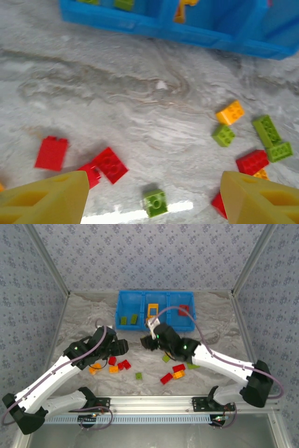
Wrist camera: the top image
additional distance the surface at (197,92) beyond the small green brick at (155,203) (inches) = 3.0
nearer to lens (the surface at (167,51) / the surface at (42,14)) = surface at (42,14)
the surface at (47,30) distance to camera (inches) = 11.4
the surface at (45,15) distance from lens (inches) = 11.5
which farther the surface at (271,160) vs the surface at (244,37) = surface at (271,160)
